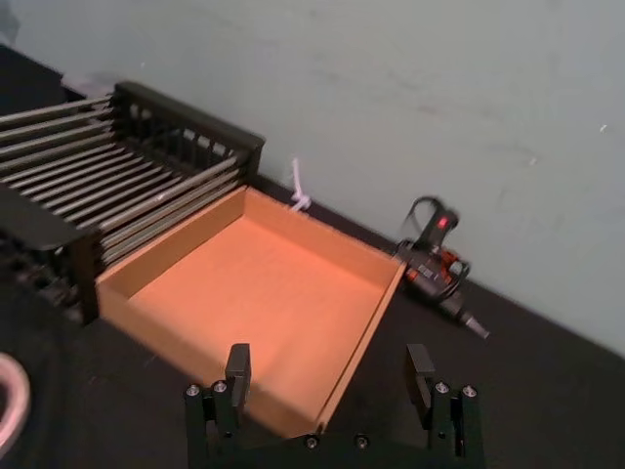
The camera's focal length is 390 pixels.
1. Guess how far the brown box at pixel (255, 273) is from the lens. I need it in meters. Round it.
0.39m
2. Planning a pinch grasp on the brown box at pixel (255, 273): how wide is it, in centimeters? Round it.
20cm
